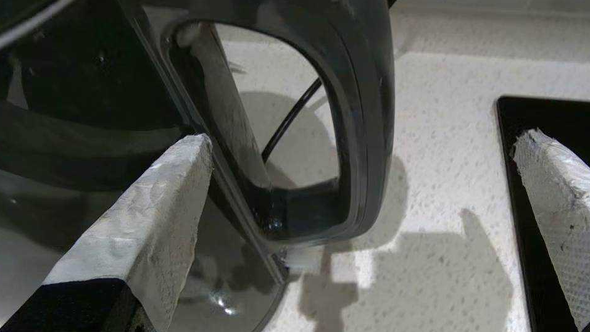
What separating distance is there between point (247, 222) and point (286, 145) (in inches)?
6.37

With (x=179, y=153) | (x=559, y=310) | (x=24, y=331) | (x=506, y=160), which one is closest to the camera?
(x=24, y=331)

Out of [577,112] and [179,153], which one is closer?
[179,153]

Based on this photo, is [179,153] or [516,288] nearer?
[179,153]

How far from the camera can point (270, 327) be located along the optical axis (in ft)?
0.85

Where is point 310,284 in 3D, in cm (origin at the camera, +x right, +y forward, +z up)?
(1.1, 27.2, -8.1)

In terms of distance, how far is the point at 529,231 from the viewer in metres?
0.27

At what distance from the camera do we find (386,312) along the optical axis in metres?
0.26

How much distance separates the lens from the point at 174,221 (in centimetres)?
9.8

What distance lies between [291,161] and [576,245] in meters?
0.25

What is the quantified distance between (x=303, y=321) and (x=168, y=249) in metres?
0.19

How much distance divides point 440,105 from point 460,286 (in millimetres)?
161

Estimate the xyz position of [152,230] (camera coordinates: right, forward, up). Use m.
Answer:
(-0.030, 0.088, -0.014)

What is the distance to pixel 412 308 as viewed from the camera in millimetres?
257

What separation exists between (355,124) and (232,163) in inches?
2.09

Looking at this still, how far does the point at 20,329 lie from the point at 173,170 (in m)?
0.05

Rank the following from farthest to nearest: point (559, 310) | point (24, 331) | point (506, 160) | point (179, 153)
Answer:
point (506, 160) → point (559, 310) → point (179, 153) → point (24, 331)

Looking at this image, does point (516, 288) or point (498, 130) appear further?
point (498, 130)

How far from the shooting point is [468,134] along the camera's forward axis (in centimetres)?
32.5

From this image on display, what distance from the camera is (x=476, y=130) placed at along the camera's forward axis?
0.33 meters

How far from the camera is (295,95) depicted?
14.22 inches

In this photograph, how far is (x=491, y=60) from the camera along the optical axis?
1.200 feet

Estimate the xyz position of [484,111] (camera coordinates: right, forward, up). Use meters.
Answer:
(0.168, 0.337, 0.048)
